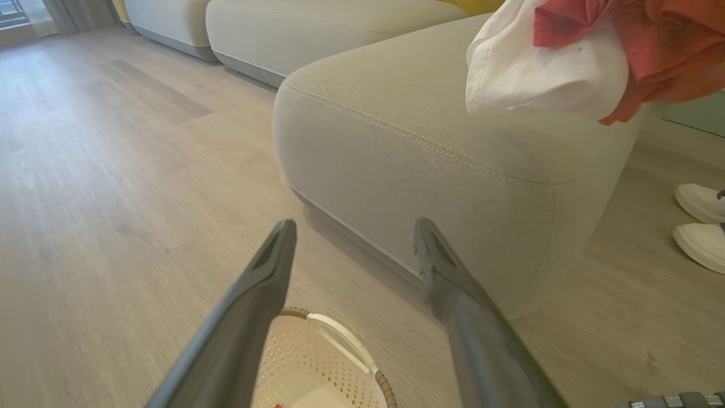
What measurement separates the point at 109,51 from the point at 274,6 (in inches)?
64.12

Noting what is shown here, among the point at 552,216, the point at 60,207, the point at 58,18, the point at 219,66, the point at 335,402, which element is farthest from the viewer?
the point at 58,18

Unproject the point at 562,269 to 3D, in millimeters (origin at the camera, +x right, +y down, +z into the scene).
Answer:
(257, 84, 386)

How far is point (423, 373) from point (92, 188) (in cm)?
100.4

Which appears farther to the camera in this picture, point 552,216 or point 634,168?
point 634,168

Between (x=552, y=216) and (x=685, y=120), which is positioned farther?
(x=685, y=120)

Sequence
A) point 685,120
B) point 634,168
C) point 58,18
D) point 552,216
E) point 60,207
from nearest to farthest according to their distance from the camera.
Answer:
1. point 552,216
2. point 60,207
3. point 634,168
4. point 685,120
5. point 58,18

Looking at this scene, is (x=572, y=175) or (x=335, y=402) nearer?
(x=572, y=175)

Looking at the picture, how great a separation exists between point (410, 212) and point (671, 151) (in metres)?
1.180

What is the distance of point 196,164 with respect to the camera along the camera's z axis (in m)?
0.939

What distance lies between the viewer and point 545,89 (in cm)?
20.2

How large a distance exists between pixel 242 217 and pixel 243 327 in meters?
0.750

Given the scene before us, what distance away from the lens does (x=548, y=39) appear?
19.7 centimetres

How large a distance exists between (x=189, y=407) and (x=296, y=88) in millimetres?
535

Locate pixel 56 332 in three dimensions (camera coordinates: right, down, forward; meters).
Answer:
(-0.571, 0.240, 0.546)

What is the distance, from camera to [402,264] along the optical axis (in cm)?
50.5

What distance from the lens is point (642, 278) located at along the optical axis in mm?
628

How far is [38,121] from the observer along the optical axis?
46.98 inches

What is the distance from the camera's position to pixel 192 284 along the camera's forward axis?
0.623 m

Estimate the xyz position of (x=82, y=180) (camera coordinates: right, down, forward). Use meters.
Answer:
(-0.845, -0.069, 0.886)

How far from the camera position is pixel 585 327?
1.806ft

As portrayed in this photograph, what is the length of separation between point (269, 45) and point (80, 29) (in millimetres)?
2597

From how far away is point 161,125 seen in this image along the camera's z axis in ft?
3.725
